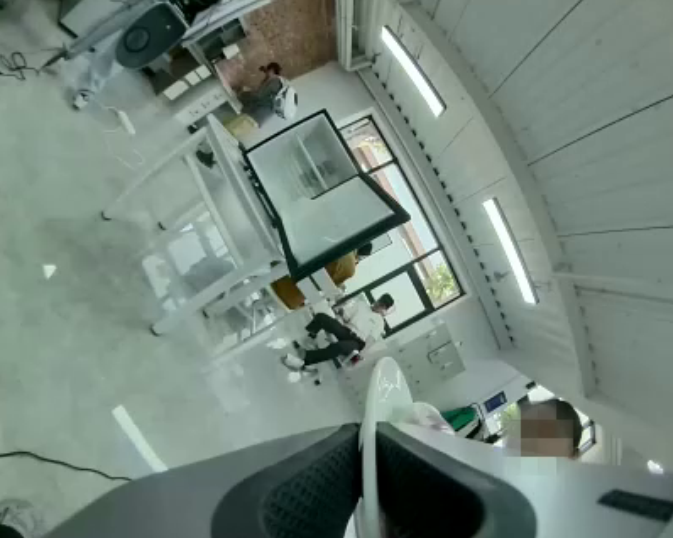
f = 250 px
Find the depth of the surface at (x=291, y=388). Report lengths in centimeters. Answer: About 227.0 centimeters.
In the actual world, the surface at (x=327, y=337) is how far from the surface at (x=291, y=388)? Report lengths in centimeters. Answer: Around 89.3 centimeters, point to point.
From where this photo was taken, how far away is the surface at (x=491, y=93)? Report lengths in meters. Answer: 1.949 meters, roughly.
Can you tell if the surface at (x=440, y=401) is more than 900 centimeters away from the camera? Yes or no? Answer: no
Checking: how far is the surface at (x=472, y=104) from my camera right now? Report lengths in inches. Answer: It's 80.7 inches away.
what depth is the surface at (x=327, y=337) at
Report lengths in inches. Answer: Around 120.1 inches.
